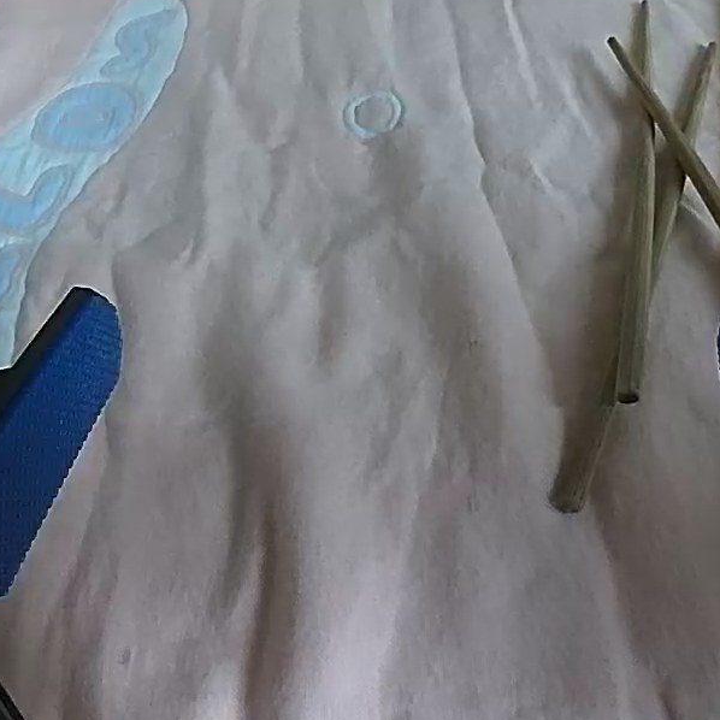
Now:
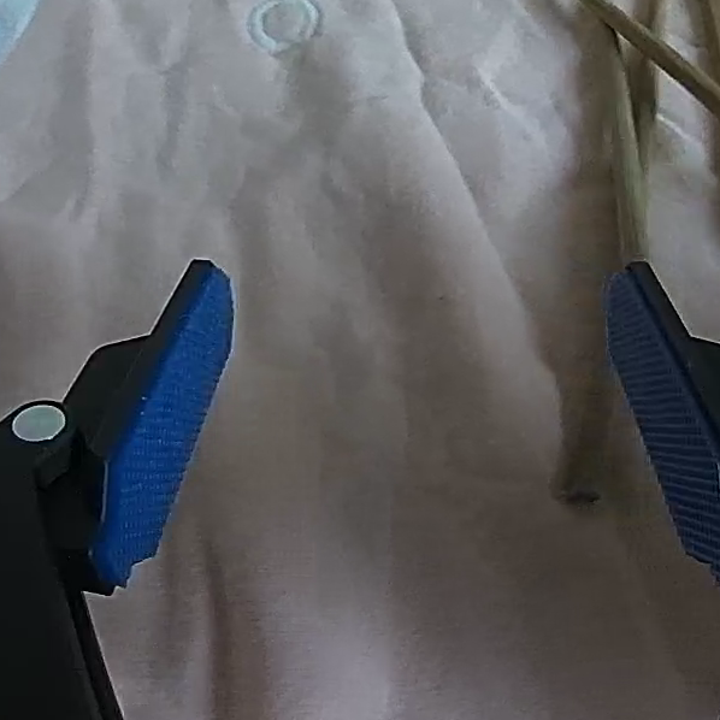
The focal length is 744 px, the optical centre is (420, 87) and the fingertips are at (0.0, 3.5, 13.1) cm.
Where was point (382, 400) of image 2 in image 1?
[420, 420]
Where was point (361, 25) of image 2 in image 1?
[437, 119]
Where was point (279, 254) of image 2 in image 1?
[352, 301]
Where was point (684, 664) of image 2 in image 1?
[635, 647]
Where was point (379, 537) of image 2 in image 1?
[403, 524]
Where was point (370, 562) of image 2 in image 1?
[392, 543]
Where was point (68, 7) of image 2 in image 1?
[190, 91]
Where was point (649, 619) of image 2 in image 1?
[611, 605]
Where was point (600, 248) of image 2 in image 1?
[610, 310]
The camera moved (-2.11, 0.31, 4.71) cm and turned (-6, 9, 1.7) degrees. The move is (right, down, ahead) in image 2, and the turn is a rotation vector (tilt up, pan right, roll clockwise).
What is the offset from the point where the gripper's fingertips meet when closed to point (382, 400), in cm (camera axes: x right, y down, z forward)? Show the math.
Match in image 1: (420, 420)
Lens distortion: large, but it has little effect on this depth
With the camera's turn undone = (420, 420) rotated by (6, -9, -1.7) degrees = (313, 335)
Shift in x = 313 - 382 = -69 px
Pixels from centre = 313 - 420 = -107 px
Depth = (focal length * move right - pixels from centre * move ahead) / shift = (744 * (-2.11) - (-107) * 4.71) / (-69) = (-1569.84 - (-503.97)) / (-69) = -1065.87 / (-69) = 15.4 cm
Right of the camera: about -0.9 cm
Down from the camera: about 7.0 cm
From the fingertips = (right, down, depth) - fingertips = (-0.9, 7.0, 15.4) - (0.0, 3.5, 13.1) = (-0.9, 3.5, 2.3) cm
If I closed now, would that point be between the fingertips? no
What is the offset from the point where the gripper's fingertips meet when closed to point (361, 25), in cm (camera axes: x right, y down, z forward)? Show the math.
Match in image 1: (437, 119)
Lens distortion: small
With the camera's turn undone = (437, 119) rotated by (6, -9, -1.7) degrees = (319, 42)
Shift in x = 319 - 361 = -42 px
Pixels from centre = 319 - 420 = -101 px
Depth = (focal length * move right - pixels from centre * move ahead) / shift = (744 * (-2.11) - (-101) * 4.71) / (-42) = (-1569.84 - (-475.71)) / (-42) = -1094.13 / (-42) = 26.1 cm
Right of the camera = (x - centre x) * depth / focal length = (361 - 420) * 26.1 / 744 = -2.1 cm
Down from the camera = (y - centre y) * depth / focal length = (25 - 87) * 26.1 / 744 = -2.2 cm
From the fingertips = (right, down, depth) - fingertips = (-2.1, -2.2, 26.1) - (0.0, 3.5, 13.1) = (-2.1, -5.7, 13.0) cm
If I closed now, would that point be between the fingertips? no
